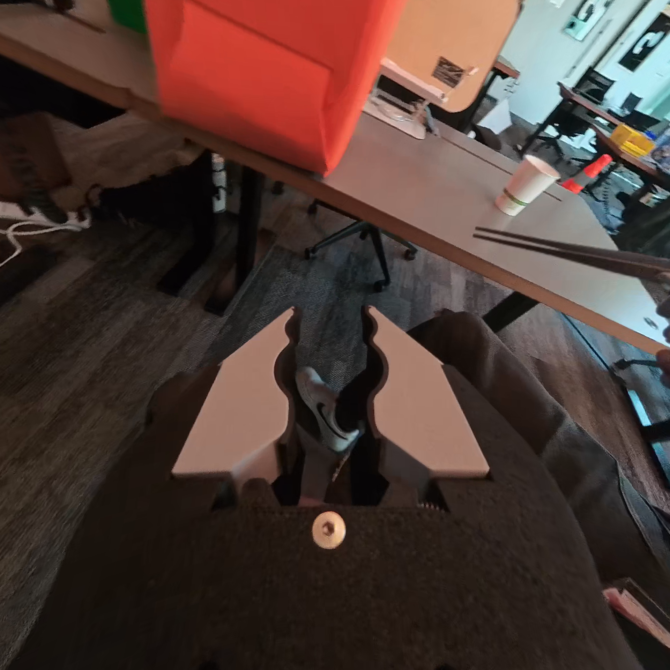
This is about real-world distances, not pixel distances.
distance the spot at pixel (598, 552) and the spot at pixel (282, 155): 61 centimeters
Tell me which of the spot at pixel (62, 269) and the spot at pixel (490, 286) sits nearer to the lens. The spot at pixel (62, 269)
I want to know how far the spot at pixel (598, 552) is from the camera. 22 centimeters
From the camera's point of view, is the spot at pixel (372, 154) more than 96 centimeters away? No
